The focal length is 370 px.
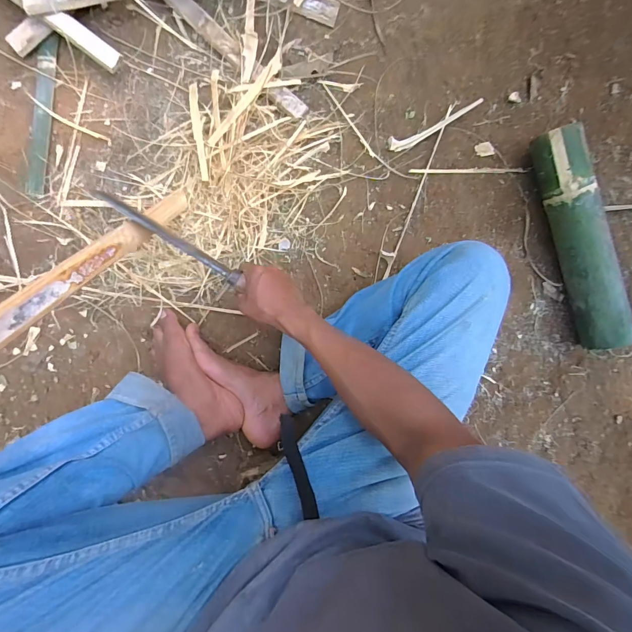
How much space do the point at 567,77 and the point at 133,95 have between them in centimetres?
78.7

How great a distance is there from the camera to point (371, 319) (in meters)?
0.53

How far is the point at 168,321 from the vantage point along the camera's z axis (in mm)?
634

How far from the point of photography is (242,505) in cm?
43.1

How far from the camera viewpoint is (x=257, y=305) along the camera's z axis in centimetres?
50.5

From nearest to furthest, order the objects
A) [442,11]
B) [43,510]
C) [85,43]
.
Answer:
[43,510] → [85,43] → [442,11]

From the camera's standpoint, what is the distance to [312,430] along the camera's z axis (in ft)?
1.54

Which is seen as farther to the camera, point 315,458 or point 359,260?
point 359,260

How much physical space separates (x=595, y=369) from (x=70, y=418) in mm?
851

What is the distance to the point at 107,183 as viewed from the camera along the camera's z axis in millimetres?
636

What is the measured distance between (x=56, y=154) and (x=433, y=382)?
70.9cm

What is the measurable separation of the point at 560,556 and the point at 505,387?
0.52 metres

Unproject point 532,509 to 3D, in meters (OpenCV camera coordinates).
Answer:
(0.137, 0.122, 0.233)

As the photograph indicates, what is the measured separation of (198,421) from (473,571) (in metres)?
0.43

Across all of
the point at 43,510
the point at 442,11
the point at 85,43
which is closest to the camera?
the point at 43,510

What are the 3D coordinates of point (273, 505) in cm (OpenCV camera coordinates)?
(-4.8, 21.4, 42.4)

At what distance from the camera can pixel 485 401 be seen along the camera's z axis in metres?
0.67

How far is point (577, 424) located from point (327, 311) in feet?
1.65

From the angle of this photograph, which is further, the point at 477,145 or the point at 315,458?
the point at 477,145

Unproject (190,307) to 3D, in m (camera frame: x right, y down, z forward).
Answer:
(-0.221, -0.016, 0.654)

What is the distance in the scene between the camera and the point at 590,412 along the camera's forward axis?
2.215 feet

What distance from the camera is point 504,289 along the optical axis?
472mm

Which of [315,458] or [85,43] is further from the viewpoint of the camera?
[85,43]
